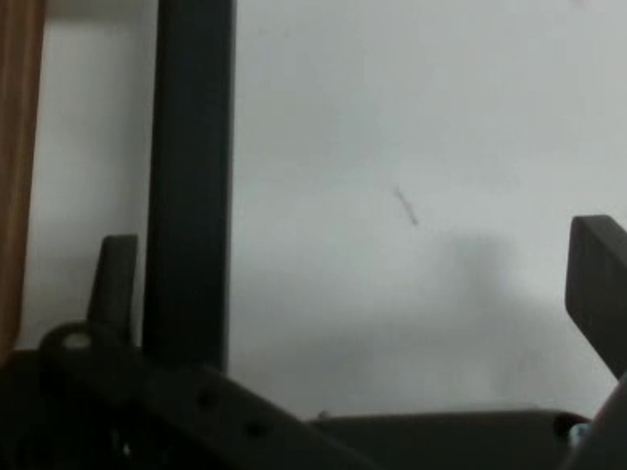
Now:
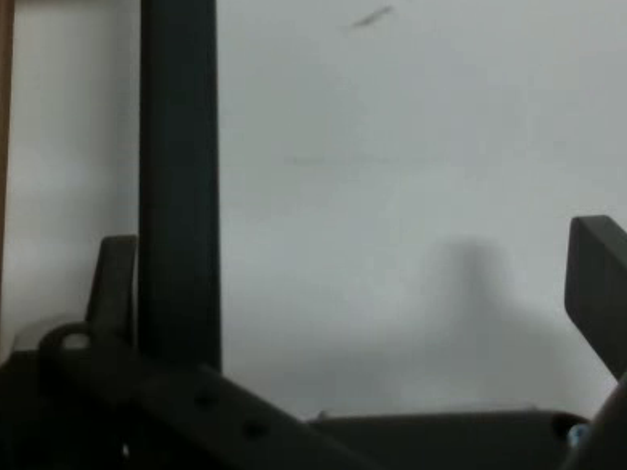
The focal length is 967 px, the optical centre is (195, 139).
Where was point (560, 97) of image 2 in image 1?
out of view
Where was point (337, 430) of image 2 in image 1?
on the gripper
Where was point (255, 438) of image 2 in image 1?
on the gripper
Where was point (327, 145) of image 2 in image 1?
out of view
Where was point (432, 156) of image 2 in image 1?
out of view
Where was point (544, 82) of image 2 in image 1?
out of view
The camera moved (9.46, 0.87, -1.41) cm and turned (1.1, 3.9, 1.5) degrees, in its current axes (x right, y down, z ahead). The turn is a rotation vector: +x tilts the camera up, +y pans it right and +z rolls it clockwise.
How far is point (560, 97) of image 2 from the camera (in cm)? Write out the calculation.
In image 1: out of view, so can't triangulate
Depth by eye ≈ 24.2 cm
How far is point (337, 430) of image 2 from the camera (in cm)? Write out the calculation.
In image 1: it moves with the camera, so can't triangulate
Depth by eye ≈ 11.6 cm
